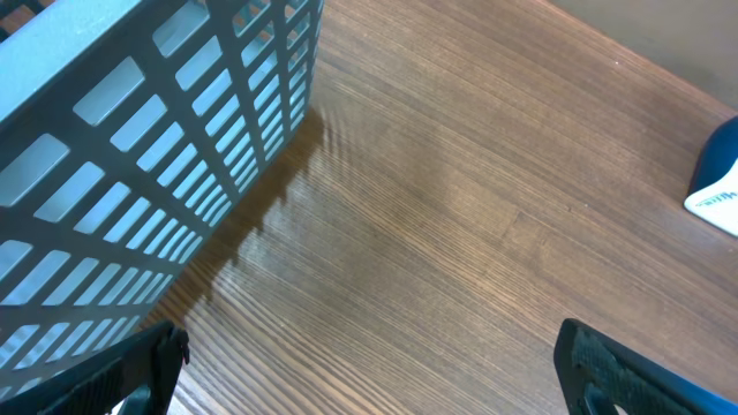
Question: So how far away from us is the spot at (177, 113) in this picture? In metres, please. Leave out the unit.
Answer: 0.166

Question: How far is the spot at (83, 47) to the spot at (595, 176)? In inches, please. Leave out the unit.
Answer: 18.0

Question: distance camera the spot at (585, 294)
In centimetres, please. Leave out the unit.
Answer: 37.1

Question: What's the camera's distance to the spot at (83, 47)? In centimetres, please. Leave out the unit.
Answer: 9.1

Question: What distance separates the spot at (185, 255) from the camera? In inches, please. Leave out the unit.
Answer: 11.6

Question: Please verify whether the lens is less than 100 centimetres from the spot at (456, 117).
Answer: Yes.

